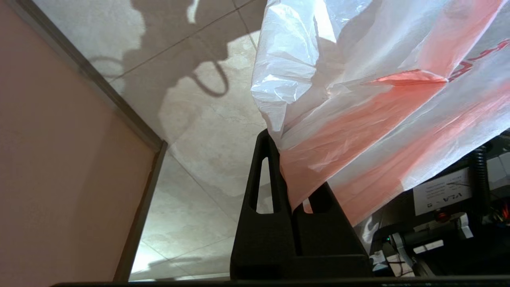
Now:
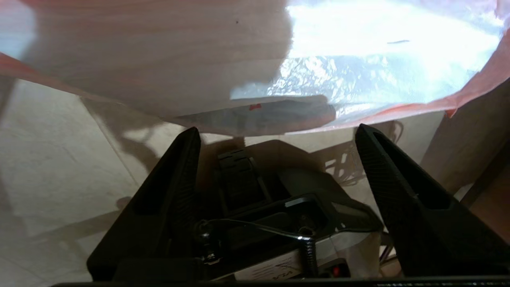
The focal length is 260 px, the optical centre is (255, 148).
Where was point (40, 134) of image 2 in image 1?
[250, 117]
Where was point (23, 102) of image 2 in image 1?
[244, 97]
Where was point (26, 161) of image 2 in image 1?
[241, 138]
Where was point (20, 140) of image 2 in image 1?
[240, 123]
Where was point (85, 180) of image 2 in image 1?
hidden
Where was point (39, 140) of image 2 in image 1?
[250, 121]
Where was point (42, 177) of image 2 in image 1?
[248, 149]
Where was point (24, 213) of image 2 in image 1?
[235, 177]
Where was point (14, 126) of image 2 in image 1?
[238, 113]
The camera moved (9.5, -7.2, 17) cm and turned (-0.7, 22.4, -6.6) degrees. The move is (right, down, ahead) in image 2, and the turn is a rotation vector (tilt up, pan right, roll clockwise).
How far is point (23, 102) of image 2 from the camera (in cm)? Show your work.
In image 1: (244, 97)
Lens distortion: small
Without the rotation = (244, 97) rotated by (0.7, -22.4, 6.6) degrees = (142, 81)
Disparity in x = 142 − 23 = 119 px
Pixels from centre = 142 − 255 = -113 px
Depth = (focal length × move right − pixels from centre × move ahead) / disparity = (260 × 9.5 − (-113) × 17) / 119 = (2470 − (-1921)) / 119 = 4391 / 119 = 36.9 cm
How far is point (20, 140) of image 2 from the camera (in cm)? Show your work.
In image 1: (240, 123)
Lens distortion: small
Without the rotation = (240, 123) rotated by (0.7, -22.4, 6.6) degrees = (134, 109)
Disparity in x = 134 − 20 = 114 px
Pixels from centre = 134 − 255 = -121 px
Depth = (focal length × move right − pixels from centre × move ahead) / disparity = (260 × 9.5 − (-121) × 17) / 114 = (2470 − (-2057)) / 114 = 4527 / 114 = 39.7 cm
